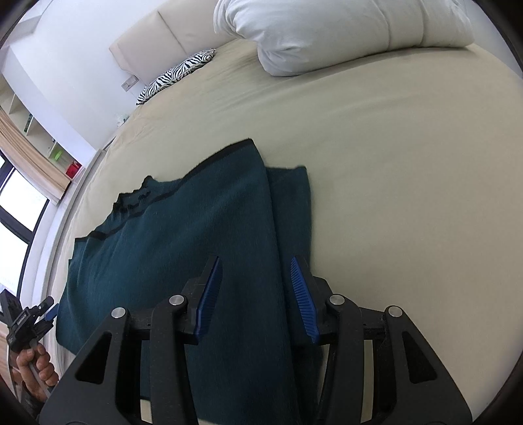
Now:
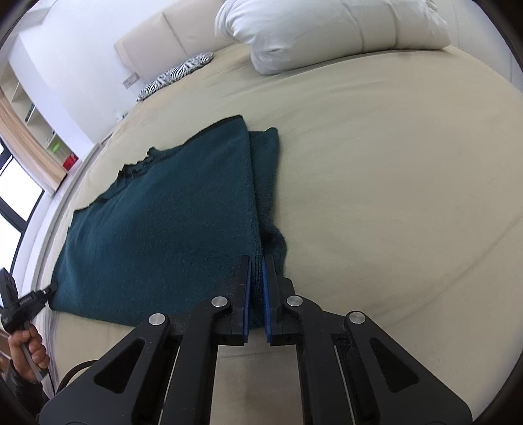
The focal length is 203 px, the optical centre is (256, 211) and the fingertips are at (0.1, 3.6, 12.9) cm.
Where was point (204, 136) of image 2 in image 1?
[208, 170]
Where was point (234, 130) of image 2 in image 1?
[245, 163]
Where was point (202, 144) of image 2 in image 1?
[206, 183]
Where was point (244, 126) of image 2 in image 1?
[259, 157]
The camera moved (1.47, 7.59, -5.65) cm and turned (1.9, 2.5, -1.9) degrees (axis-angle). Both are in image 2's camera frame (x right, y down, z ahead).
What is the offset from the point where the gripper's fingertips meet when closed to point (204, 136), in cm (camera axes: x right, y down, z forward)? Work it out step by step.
Same point in image 1: (208, 170)
Lens distortion: too large to triangulate
Estimated depth ≈ 29.9 cm
Right of the camera ≈ -8.2 cm
Down from the camera ≈ -11.8 cm
From the fingertips = (right, down, depth) - fingertips = (-8.2, -11.8, 29.9) - (0.1, 3.6, 12.9) = (-8.3, -15.4, 17.0) cm
Is that point where the fingertips would close? no
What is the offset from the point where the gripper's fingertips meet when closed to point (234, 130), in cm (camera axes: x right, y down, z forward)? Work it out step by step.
Same point in image 1: (245, 163)
Lens distortion: too large to triangulate
Estimated depth ≈ 28.1 cm
Right of the camera ≈ -3.3 cm
Down from the camera ≈ -11.9 cm
From the fingertips = (right, down, depth) - fingertips = (-3.3, -11.9, 28.1) - (0.1, 3.6, 12.9) = (-3.4, -15.5, 15.2) cm
Is that point where the fingertips would close? no
